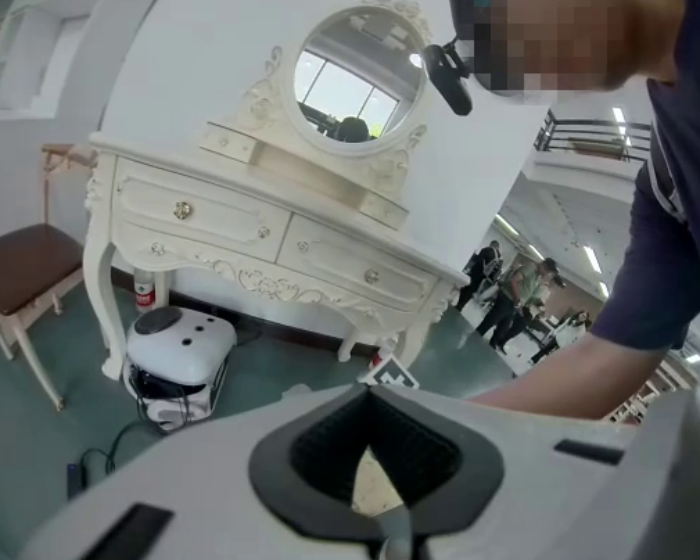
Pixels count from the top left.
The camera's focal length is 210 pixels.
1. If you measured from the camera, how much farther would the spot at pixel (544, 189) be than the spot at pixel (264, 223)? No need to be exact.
Close to 196 cm.
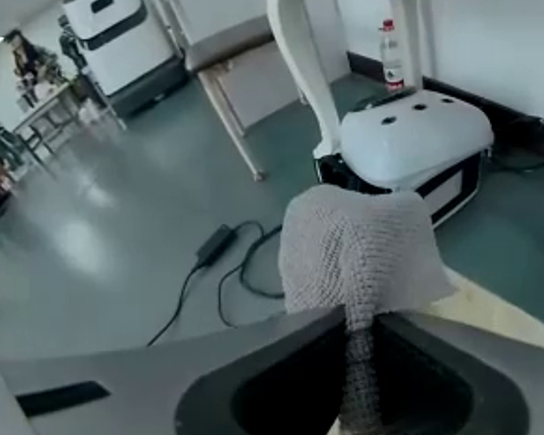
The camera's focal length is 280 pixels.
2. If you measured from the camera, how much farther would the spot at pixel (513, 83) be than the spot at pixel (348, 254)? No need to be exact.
Close to 37 cm.
